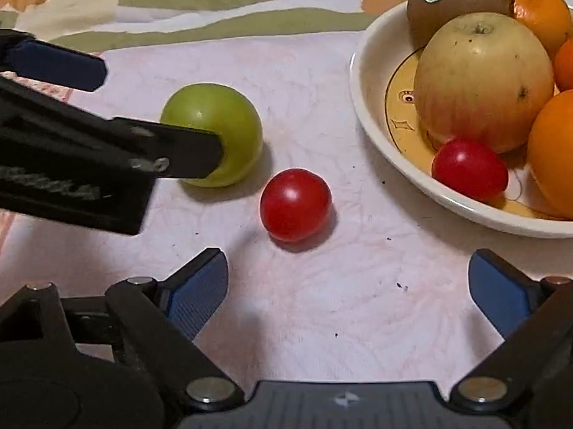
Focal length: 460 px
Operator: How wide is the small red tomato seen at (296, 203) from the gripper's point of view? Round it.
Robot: About 3 cm
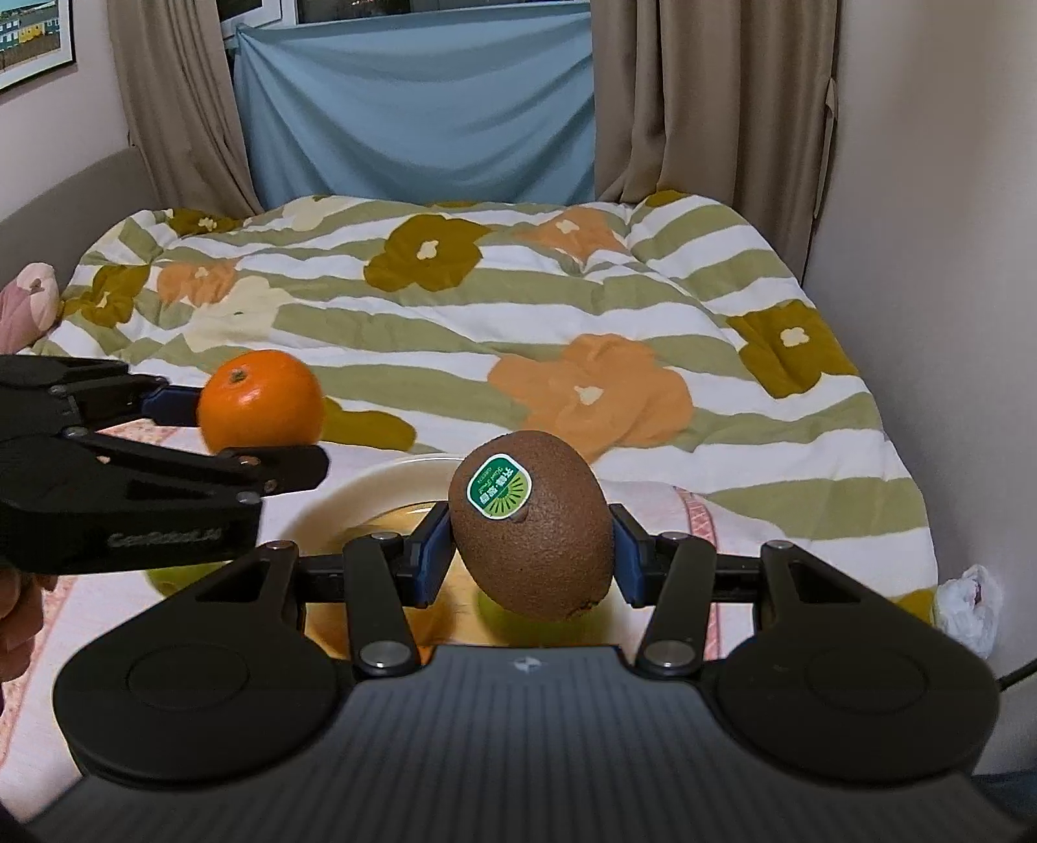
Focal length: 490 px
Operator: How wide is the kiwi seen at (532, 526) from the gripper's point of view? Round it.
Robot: About 4 cm
